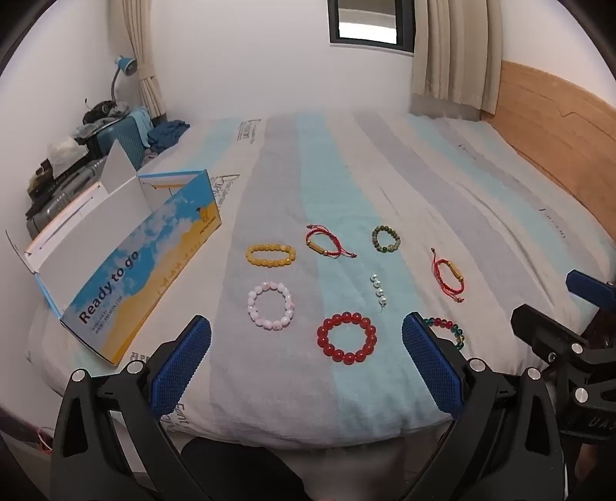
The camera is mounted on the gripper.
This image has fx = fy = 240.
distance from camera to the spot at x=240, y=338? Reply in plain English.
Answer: The spot at x=240, y=338 sits 10.8 in from the camera.
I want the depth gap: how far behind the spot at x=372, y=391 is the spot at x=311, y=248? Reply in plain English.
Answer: The front-to-back separation from the spot at x=372, y=391 back to the spot at x=311, y=248 is 6.2 in.
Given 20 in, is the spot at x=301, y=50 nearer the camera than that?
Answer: no
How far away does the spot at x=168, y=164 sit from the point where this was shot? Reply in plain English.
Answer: The depth at the spot at x=168, y=164 is 31.5 in.
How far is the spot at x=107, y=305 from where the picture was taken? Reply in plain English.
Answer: The spot at x=107, y=305 has a depth from the camera of 8.5 in.
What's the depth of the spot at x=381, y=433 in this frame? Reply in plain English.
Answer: Relative to the camera, the spot at x=381, y=433 sits at a depth of 8.6 in.
